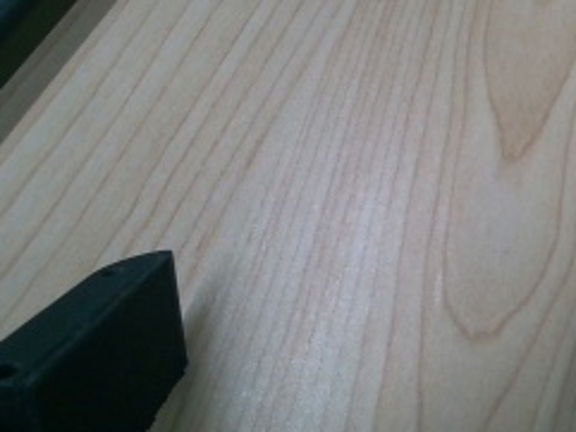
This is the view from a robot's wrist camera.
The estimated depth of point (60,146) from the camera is 124 millimetres.
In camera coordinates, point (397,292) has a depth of 96 millimetres.
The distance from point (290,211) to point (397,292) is 28 millimetres.
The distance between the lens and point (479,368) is 86 millimetres.
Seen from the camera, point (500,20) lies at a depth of 127 millimetres.
